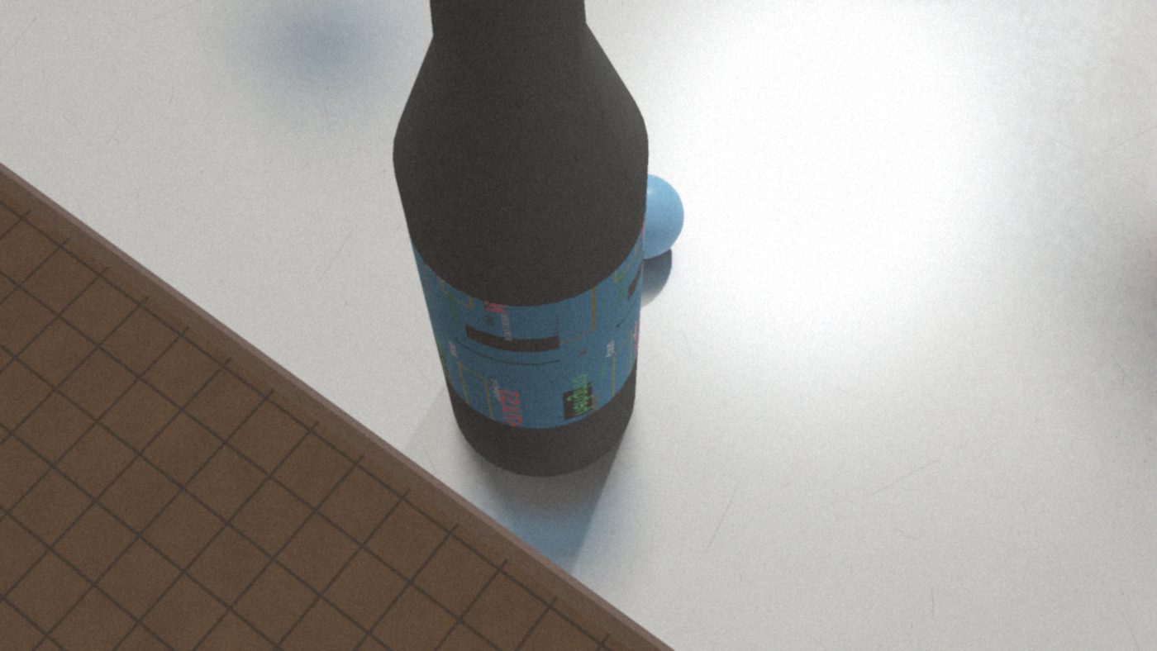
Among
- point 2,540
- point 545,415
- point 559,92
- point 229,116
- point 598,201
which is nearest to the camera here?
point 559,92

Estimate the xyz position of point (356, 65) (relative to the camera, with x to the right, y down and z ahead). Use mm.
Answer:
(-82, -96, 498)

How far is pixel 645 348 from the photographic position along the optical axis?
443 mm

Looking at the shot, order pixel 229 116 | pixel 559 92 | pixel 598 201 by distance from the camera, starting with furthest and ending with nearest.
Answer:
pixel 229 116 > pixel 598 201 > pixel 559 92

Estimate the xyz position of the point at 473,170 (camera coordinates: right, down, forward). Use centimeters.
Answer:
(-2.2, -3.3, 28.5)

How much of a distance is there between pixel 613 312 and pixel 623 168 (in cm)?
5.4

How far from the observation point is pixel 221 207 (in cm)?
47.0

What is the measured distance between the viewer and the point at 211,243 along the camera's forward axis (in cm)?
46.4

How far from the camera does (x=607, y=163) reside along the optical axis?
0.294m

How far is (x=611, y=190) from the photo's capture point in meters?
0.298

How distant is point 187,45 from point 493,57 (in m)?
0.281

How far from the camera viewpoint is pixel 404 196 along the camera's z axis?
30.7 centimetres

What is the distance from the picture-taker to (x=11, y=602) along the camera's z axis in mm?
1238

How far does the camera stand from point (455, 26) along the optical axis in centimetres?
25.7

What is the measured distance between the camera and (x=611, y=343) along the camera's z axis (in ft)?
1.175

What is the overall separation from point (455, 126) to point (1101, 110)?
29.7cm

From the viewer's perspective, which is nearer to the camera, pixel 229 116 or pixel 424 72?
pixel 424 72

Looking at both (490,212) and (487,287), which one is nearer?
(490,212)

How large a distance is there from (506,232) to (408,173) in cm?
2.7

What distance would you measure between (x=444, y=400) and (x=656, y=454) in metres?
0.071

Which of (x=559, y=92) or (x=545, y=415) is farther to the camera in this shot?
(x=545, y=415)

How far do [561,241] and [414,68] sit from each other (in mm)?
220

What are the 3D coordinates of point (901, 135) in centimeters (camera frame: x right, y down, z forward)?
(11.5, -6.8, 48.0)
